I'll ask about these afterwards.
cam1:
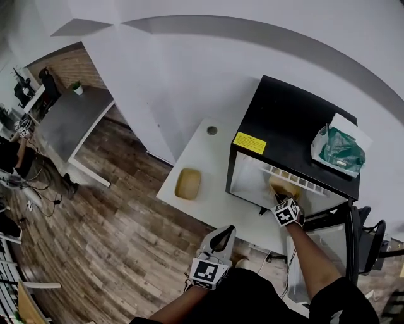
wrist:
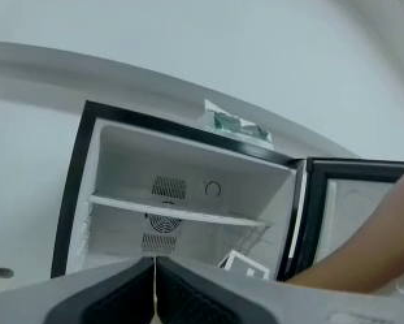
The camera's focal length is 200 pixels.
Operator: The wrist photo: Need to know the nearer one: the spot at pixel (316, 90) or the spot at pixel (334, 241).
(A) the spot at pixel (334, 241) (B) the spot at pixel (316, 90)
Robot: A
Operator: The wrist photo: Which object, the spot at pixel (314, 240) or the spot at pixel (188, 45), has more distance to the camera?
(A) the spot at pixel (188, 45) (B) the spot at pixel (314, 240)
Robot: A
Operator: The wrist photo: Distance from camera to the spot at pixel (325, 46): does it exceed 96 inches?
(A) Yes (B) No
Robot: B
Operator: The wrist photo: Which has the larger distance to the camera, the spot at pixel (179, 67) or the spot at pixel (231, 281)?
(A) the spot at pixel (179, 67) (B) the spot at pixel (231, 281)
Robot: A
